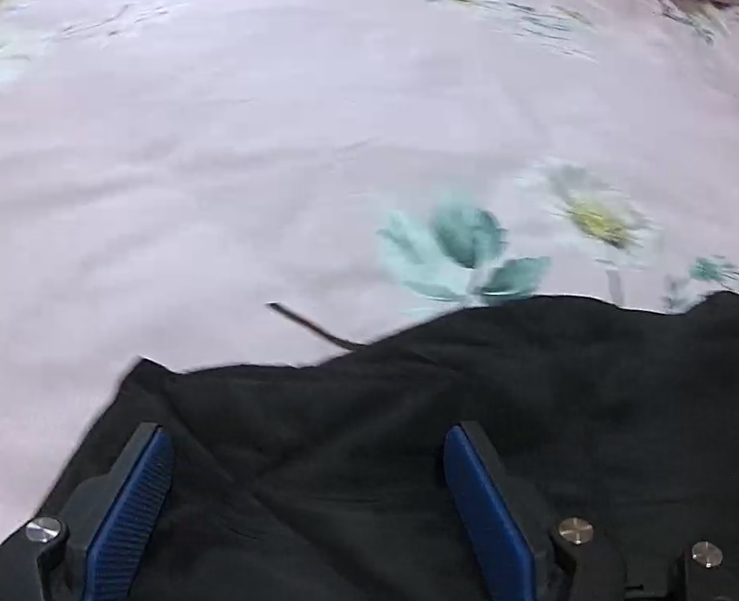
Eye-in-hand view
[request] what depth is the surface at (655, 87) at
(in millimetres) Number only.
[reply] 490
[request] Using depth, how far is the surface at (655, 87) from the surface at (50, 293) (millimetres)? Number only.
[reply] 638
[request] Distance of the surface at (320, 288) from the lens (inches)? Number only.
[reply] 9
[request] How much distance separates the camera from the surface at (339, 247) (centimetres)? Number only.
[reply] 24
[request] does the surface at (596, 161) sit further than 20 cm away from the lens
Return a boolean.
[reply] true
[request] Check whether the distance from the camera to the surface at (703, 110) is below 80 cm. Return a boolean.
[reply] true
